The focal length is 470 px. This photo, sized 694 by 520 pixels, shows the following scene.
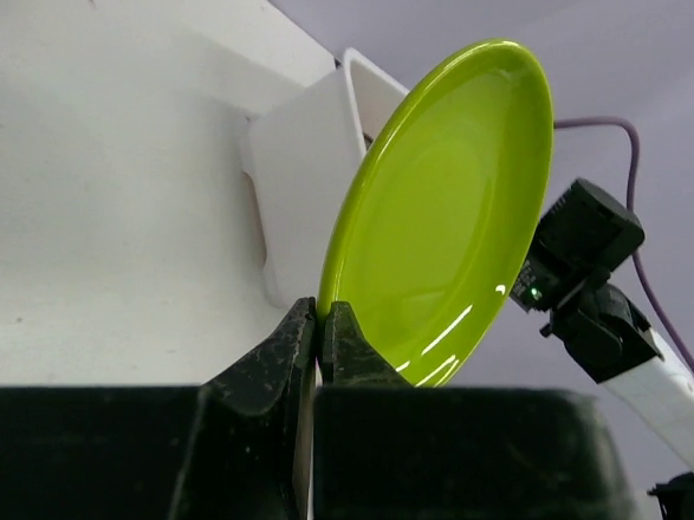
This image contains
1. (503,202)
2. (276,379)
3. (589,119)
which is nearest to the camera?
(276,379)

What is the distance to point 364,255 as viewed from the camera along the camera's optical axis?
0.543 ft

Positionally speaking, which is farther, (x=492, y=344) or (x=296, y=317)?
(x=492, y=344)

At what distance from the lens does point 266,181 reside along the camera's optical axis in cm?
50.9

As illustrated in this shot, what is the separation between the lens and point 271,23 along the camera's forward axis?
2.248ft

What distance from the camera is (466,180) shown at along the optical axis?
0.197m

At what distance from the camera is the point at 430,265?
0.665 feet

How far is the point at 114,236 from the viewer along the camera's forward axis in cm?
38.3

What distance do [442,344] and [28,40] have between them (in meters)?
0.386

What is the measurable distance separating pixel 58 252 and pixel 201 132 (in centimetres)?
21.7

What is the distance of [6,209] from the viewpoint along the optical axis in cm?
31.5

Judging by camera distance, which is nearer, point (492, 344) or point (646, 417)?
point (646, 417)

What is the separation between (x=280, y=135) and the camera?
0.492m

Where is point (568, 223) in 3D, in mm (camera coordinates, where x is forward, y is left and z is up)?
(380, -181, 30)

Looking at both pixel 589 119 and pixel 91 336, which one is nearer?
pixel 91 336

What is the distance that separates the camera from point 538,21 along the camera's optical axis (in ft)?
2.771

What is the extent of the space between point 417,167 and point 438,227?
3.5cm

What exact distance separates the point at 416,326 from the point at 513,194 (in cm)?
7.7

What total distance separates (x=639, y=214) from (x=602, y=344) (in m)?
0.480

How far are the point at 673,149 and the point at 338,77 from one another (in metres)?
0.607

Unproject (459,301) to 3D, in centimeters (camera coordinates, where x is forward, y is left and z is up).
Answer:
(22.8, -5.5, -2.1)

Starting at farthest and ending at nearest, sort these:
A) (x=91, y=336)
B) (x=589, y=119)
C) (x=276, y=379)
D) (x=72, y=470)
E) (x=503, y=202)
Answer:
(x=589, y=119), (x=91, y=336), (x=503, y=202), (x=276, y=379), (x=72, y=470)

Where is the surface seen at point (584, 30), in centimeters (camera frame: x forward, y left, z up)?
(80.6, -41.5, 40.2)
